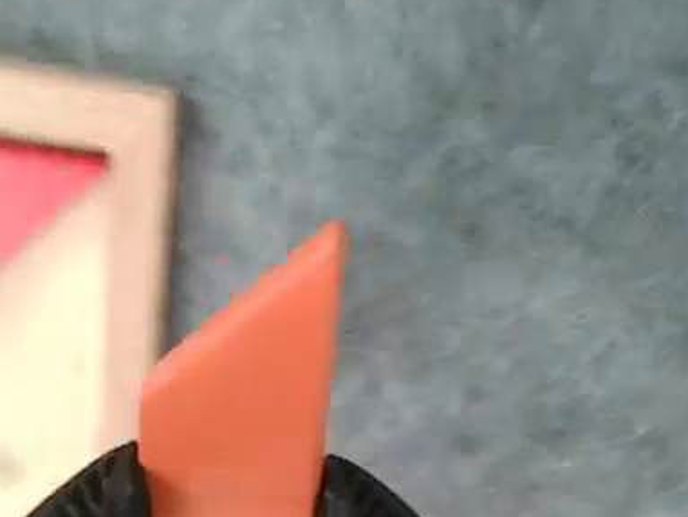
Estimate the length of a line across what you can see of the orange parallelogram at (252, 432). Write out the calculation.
Physical size ≈ 2.6 cm
Opposite edges: (140, 420), (324, 441)
Size in pixels = √((324 - 140)² + (441 - 420)²) = 185 px
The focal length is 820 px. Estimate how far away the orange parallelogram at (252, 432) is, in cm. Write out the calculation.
Distance = focal length · physical size / size in pixels = 820 · 2.6 / 185 = 11.5 cm
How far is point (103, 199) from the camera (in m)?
0.159
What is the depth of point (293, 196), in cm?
15.9
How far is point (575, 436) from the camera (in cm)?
17.9
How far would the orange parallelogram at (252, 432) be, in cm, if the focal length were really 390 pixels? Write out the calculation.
Distance = focal length · physical size / size in pixels = 390 · 2.6 / 185 = 5.5 cm
